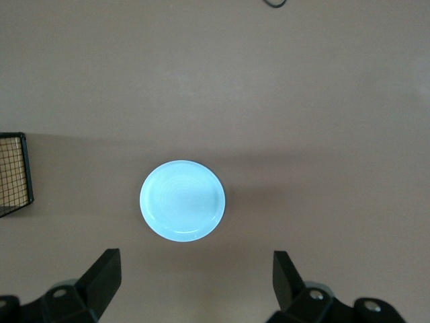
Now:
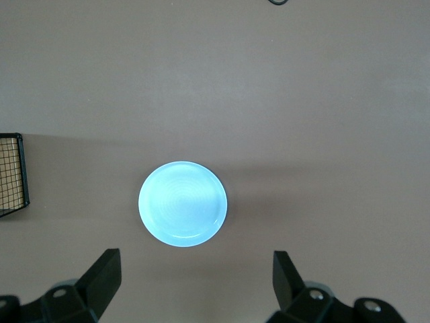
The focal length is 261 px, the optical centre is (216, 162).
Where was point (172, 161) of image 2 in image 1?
[172, 159]
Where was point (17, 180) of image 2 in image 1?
[21, 178]
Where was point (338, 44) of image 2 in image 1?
[333, 46]
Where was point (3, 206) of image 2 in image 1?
[9, 204]
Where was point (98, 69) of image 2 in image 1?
[99, 70]
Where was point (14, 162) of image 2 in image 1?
[18, 161]
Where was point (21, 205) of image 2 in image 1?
[26, 202]
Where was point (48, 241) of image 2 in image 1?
[53, 236]
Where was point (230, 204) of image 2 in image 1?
[228, 201]
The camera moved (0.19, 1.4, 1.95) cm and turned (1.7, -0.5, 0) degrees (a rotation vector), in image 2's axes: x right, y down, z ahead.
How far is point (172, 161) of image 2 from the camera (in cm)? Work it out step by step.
Same point in image 1: (172, 159)
Lens distortion: small
With the camera's turn undone = (172, 159) rotated by (-1.7, 0.5, 0) degrees = (174, 167)
Parallax in y = 167 − 161 = 6 px, too small to triangulate
Depth ≈ 55.1 cm
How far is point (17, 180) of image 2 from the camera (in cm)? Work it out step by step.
Same point in image 1: (21, 178)
Lens distortion: small
With the camera's turn undone = (21, 178) rotated by (-1.7, 0.5, 0) degrees = (24, 186)
Parallax in x = 24 − 17 = 7 px, too small to triangulate
Depth ≈ 54.4 cm
